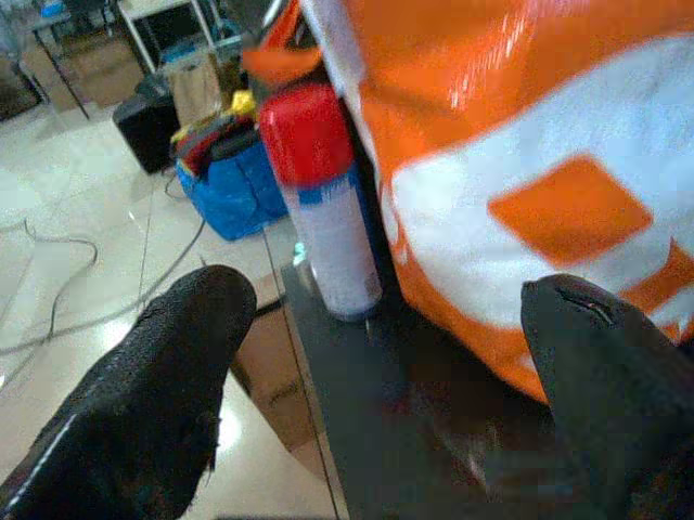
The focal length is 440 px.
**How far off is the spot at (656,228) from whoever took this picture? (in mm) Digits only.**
220

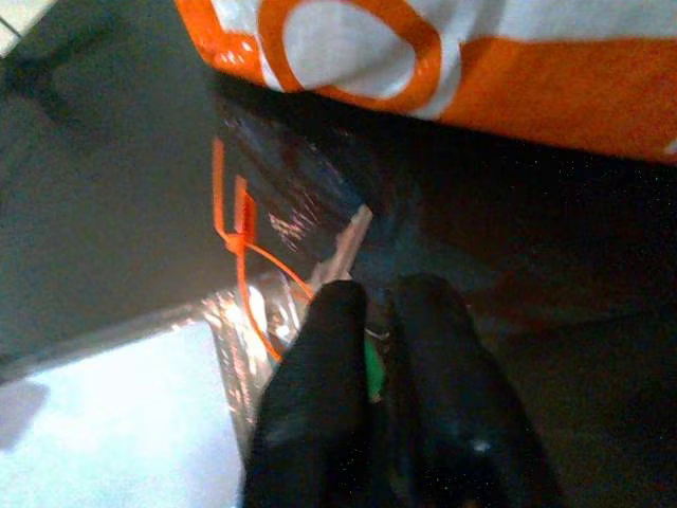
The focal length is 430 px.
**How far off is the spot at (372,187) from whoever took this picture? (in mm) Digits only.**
151

